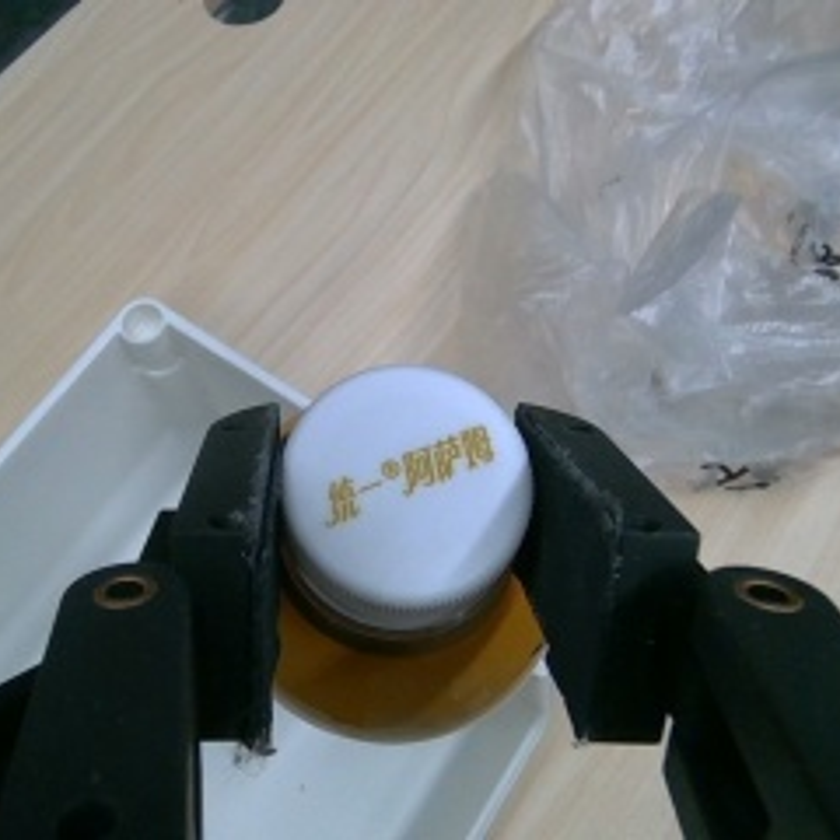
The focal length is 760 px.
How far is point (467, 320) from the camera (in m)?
0.366
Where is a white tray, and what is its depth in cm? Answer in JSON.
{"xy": [50, 516], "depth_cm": 31.0}
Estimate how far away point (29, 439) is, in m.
0.275
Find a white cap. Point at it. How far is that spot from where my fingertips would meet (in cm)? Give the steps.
Where the fingertips would meet: pixel (397, 470), depth ≈ 11.4 cm
White cap: pixel (407, 491), depth ≈ 8.9 cm
Forward = object depth − fingertip depth = 8.9 − 11.4 = -2.5 cm
Right of the fingertips ≈ -0.1 cm
Down from the fingertips ≈ 0.1 cm
Distance = √(forward² + right² + down²) = √((-2.5)² + (-0.1)² + 0.1²) = 2.5 cm
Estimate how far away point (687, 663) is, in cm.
7.4
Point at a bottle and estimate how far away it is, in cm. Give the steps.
Pixel: (411, 638)
Opposite edges: (409, 369), (409, 740)
Apparent size = 740 − 369 = 371 px
Real size ≈ 4.8 cm
Depth = focal length × real size ÷ apparent size = 760 × 4.8 ÷ 371 = 9.8 cm
